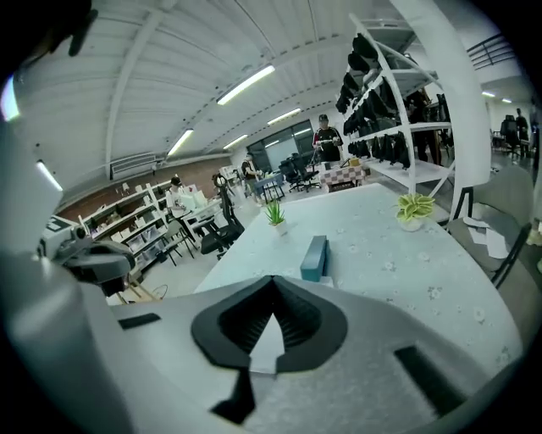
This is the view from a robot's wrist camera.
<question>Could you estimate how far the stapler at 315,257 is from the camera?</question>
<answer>20cm</answer>
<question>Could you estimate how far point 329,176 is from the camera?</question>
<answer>176cm</answer>
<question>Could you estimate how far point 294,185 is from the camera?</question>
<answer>484cm</answer>
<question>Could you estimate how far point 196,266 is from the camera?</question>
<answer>191cm</answer>
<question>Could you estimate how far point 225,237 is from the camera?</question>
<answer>147cm</answer>
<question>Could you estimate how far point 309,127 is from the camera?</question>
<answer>435cm</answer>
